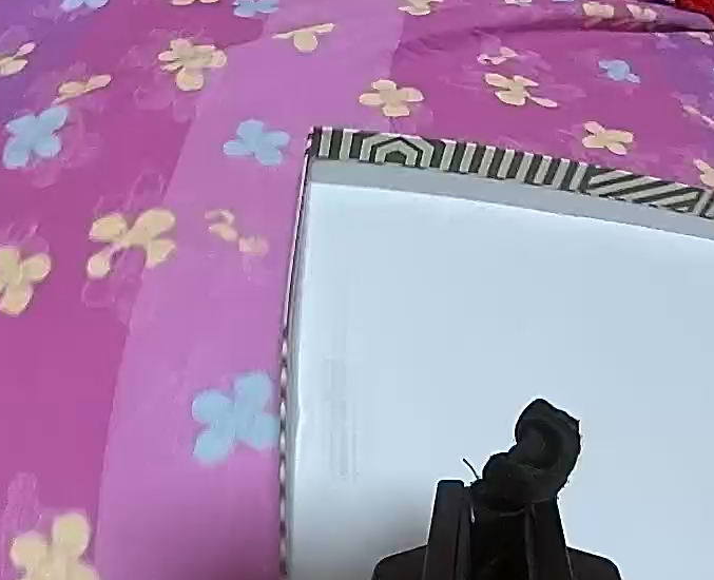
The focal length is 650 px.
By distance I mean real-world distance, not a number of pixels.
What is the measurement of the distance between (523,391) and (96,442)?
0.177m

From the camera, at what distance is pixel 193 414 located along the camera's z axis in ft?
0.806

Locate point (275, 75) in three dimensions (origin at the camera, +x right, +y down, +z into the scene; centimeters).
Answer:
(-5.3, -13.1, 38.4)

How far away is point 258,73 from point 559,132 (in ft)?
0.646

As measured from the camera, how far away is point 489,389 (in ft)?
0.878

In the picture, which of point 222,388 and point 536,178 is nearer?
point 222,388

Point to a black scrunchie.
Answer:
(541, 452)

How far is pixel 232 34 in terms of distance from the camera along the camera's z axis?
0.425 meters

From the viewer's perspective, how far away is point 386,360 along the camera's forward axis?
270 mm

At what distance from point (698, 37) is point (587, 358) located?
0.499m

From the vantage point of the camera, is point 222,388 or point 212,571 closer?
point 212,571

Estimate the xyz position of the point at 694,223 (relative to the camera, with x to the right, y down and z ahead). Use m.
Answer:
(0.196, -0.043, 0.345)

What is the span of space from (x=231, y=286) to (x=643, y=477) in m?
0.198

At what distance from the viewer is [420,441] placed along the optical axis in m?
0.248

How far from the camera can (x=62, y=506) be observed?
0.214 m

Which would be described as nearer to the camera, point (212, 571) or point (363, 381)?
point (212, 571)

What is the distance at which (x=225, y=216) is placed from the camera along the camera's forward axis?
0.314 metres

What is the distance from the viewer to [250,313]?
280 mm
